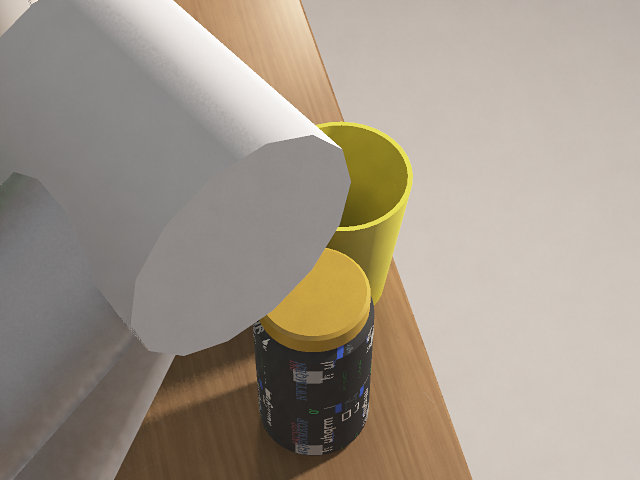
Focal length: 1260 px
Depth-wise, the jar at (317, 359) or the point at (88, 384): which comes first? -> point at (88, 384)
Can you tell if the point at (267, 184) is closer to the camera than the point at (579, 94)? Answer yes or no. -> yes
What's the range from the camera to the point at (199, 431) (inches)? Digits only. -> 30.8
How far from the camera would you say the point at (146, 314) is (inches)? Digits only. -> 15.9
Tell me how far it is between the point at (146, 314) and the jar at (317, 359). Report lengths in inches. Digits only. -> 11.2
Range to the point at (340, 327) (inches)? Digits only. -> 26.4
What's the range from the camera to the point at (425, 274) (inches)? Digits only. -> 66.4
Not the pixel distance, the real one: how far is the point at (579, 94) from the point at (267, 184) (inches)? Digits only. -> 61.1
